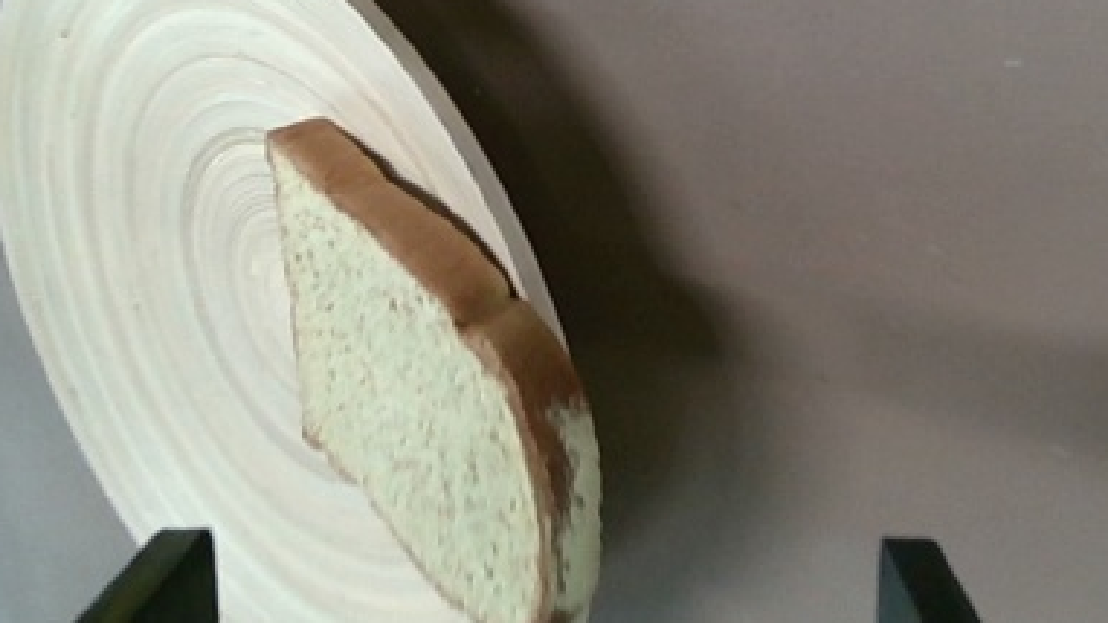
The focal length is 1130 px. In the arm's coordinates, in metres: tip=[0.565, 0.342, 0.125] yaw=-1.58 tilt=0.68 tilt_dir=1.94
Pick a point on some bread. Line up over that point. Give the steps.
Bread: pixel (439, 386)
Spot straight below the gripper: (896, 264)
Error right in the image ≈ -0.093 m
Error up in the image ≈ -0.038 m
Image right, in the arm's axes = (cos(yaw), sin(yaw)) = (cos(-1.58), sin(-1.58)) = (-0.009, -1.000)
Image up, in the arm's axes = (-sin(yaw), cos(yaw)) = (1.000, -0.009)
Move = error right × image right + error up × image up = -0.093 × (-0.009, -1.000) + (-0.038) × (1.000, -0.009) = (-0.037, 0.093) m
Target = tip + move = (0.565, 0.342) + (-0.037, 0.093) = (0.528, 0.435) m
Distance to move = √((-0.037)² + 0.093²) = 0.100 m
Lined up before moving (within 0.02 m)? 0.100 ≥ 0.02, so no
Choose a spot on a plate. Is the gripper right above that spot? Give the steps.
Plate: pixel (169, 30)
Spot straight below the gripper: (896, 264)
Error right in the image ≈ -0.239 m
Error up in the image ≈ 0.027 m
Image right, in the arm's axes = (cos(yaw), sin(yaw)) = (cos(-1.58), sin(-1.58)) = (-0.009, -1.000)
Image up, in the arm's axes = (-sin(yaw), cos(yaw)) = (1.000, -0.009)
Move = error right × image right + error up × image up = -0.239 × (-0.009, -1.000) + 0.027 × (1.000, -0.009) = (0.029, 0.239) m
Target = tip + move = (0.565, 0.342) + (0.029, 0.239) = (0.594, 0.581) m
Distance to move = √(0.029² + 0.239²) = 0.241 m
Lined up (within 0.02 m)? 0.241 ≥ 0.02, so no
